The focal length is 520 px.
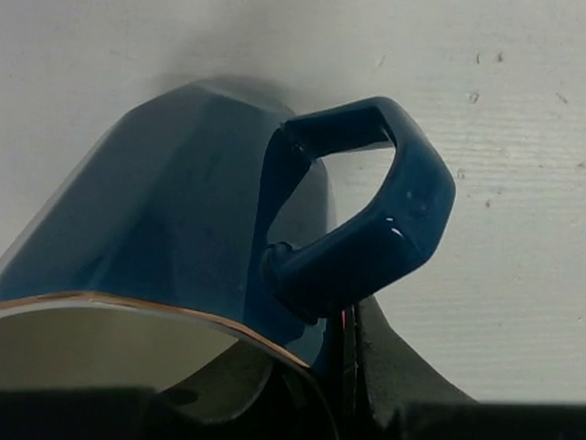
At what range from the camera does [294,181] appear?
0.123 metres

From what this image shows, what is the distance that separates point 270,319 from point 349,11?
127 millimetres

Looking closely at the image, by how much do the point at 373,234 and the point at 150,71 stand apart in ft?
0.444

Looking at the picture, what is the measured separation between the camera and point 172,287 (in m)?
0.088

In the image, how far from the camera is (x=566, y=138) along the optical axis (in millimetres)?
193

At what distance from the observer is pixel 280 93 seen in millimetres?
192

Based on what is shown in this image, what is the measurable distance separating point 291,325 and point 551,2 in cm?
15.2

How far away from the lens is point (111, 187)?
0.108 m

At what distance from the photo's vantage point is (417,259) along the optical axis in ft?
0.281

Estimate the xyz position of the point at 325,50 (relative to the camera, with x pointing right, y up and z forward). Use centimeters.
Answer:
(1.2, 6.0, 18.4)

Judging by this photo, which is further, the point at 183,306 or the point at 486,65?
the point at 486,65

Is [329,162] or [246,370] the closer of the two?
[246,370]

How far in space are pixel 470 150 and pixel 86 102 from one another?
144 mm

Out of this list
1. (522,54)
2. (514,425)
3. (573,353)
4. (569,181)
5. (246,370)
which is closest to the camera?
(514,425)

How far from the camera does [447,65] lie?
18.4 centimetres

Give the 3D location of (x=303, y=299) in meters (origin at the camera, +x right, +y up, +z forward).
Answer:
(0.002, -0.014, 0.094)

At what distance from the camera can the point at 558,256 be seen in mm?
216

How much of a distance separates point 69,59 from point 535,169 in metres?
0.179

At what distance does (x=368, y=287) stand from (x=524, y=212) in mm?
144

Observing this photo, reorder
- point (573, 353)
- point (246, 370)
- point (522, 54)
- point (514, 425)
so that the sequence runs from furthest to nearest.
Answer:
point (573, 353) > point (522, 54) > point (246, 370) > point (514, 425)

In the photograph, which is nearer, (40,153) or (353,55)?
(353,55)

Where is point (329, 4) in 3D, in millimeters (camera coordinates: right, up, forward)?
(12, 73, 177)

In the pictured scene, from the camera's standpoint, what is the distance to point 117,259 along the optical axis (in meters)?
0.090
